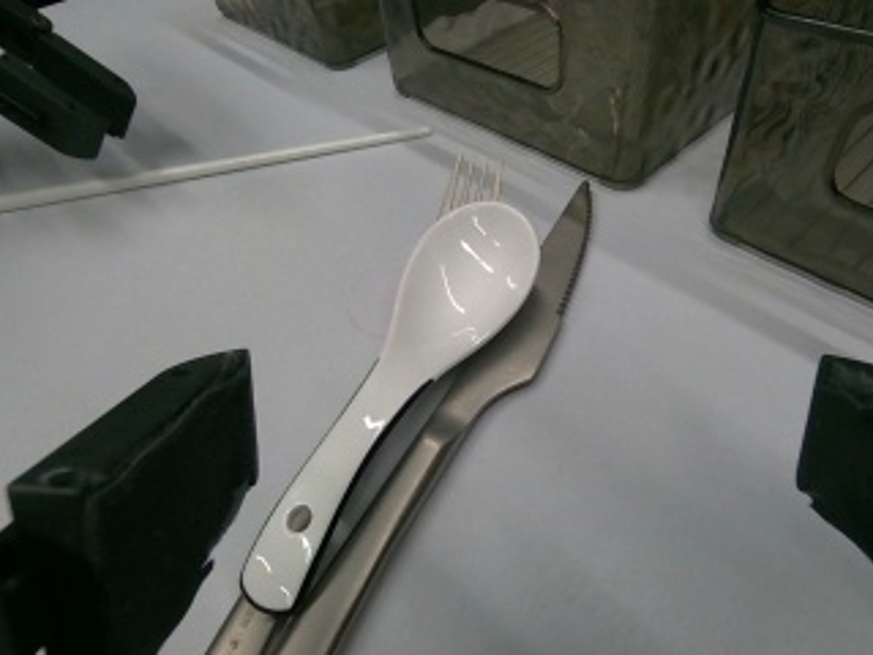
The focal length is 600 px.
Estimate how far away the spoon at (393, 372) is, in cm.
17.3
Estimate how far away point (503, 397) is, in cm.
17.5
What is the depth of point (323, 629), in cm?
13.5
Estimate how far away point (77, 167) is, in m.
0.29
